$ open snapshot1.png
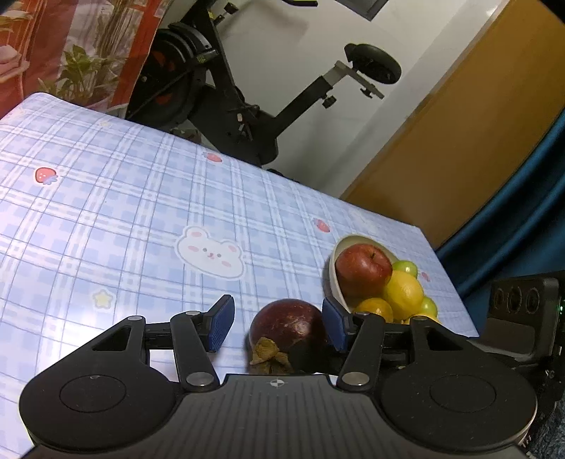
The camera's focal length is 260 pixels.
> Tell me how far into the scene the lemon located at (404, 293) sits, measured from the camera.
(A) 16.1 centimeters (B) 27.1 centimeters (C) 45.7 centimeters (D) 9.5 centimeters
(B) 27.1 centimeters
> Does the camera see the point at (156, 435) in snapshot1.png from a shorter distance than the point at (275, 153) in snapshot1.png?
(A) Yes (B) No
(A) Yes
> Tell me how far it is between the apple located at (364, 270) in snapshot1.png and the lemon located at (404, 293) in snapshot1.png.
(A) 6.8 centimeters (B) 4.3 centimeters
(A) 6.8 centimeters
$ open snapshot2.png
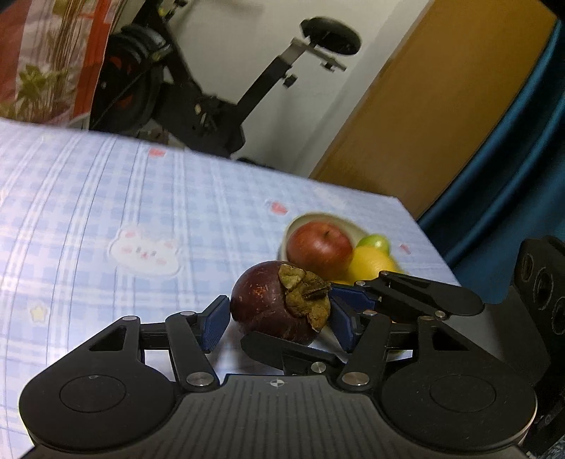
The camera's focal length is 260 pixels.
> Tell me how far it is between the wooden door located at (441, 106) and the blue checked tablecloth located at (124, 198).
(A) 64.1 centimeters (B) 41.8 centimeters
(A) 64.1 centimeters
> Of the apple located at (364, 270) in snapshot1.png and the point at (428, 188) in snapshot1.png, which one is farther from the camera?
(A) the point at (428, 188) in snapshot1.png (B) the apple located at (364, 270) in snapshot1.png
(A) the point at (428, 188) in snapshot1.png
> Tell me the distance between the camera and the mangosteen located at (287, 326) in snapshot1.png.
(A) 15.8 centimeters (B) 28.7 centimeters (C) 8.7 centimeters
(A) 15.8 centimeters
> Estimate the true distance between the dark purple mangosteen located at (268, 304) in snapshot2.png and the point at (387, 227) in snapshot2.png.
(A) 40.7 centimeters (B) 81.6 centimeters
(A) 40.7 centimeters
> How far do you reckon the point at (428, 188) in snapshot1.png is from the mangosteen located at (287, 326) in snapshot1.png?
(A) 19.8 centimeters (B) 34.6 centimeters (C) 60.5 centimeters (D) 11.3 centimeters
(C) 60.5 centimeters
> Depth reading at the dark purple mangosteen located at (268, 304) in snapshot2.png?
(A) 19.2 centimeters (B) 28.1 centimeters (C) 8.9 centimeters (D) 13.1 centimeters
(D) 13.1 centimeters
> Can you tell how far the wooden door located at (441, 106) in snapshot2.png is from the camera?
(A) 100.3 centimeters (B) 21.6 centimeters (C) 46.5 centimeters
(C) 46.5 centimeters
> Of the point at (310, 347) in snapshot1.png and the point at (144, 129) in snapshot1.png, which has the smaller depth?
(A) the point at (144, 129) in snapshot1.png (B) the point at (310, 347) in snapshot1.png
(B) the point at (310, 347) in snapshot1.png
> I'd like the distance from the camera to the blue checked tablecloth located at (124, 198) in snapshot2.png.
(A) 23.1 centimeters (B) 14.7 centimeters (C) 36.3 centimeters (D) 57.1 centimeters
(A) 23.1 centimeters
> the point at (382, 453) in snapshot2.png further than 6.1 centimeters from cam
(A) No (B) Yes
(A) No
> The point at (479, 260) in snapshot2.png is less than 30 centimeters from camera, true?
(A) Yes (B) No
(B) No
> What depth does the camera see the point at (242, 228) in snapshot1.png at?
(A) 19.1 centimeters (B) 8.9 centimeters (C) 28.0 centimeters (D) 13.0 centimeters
(C) 28.0 centimeters
